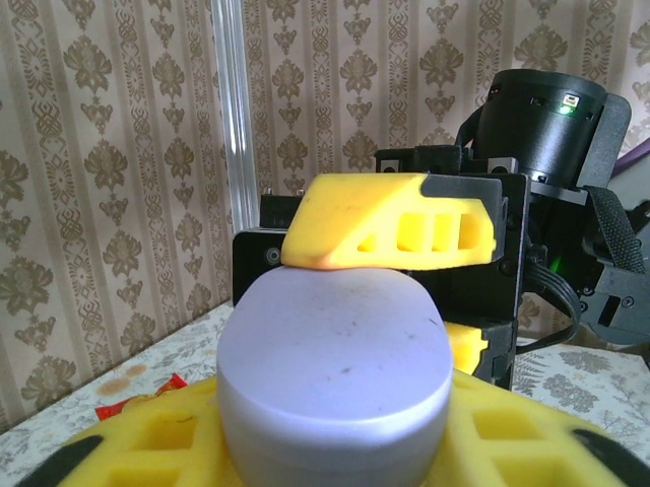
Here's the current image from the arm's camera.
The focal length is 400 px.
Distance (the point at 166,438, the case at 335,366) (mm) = 33
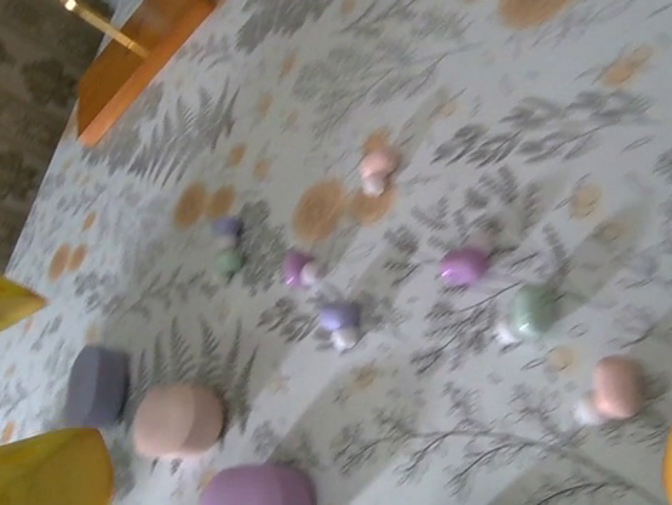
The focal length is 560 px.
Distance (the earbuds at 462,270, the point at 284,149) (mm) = 189
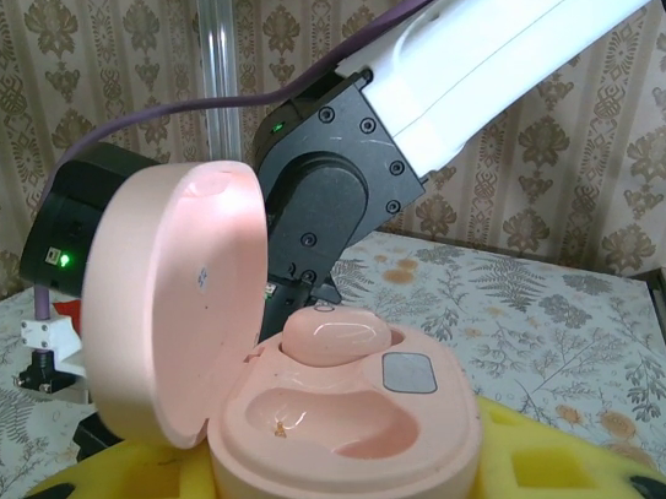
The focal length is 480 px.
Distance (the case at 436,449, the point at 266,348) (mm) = 39
